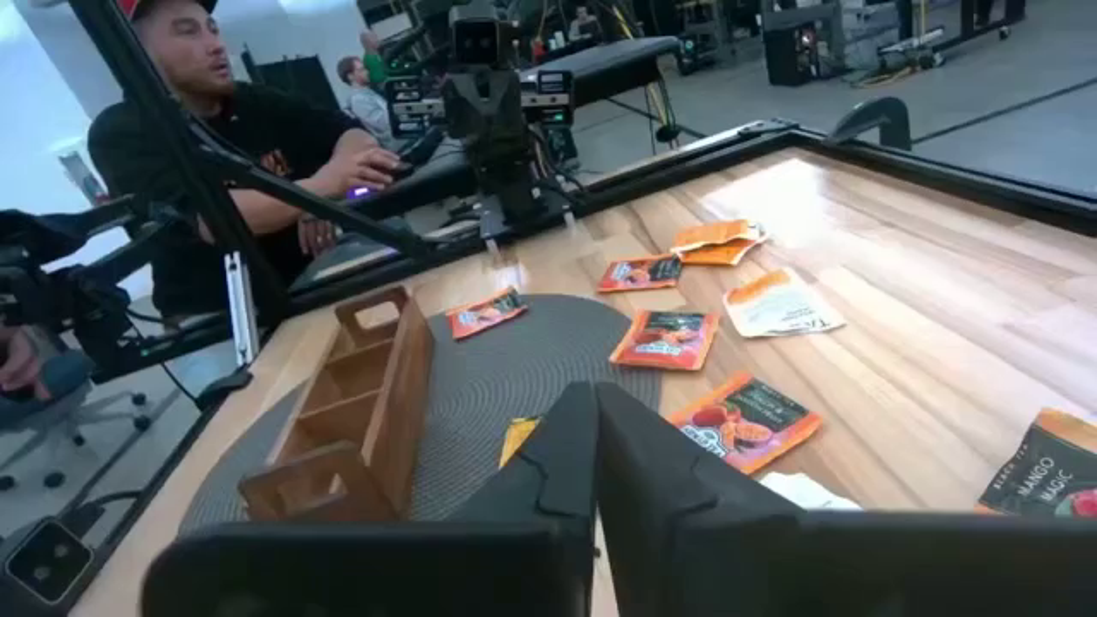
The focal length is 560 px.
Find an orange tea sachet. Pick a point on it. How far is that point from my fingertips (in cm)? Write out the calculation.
Where the fingertips would meet: at (596, 406), depth ≈ 10.9 cm
Orange tea sachet: at (485, 314), depth ≈ 54.8 cm
Ahead = object depth - fingertip depth = 54.8 - 10.9 = 43.9 cm
Right of the fingertips ≈ -6.6 cm
Down from the fingertips ≈ -1.6 cm
Distance = √(ahead² + right² + down²) = √(43.9² + (-6.6)² + (-1.6)²) = 44.4 cm
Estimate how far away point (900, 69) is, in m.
4.179
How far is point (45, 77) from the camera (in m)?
2.516
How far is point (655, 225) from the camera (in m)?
0.633
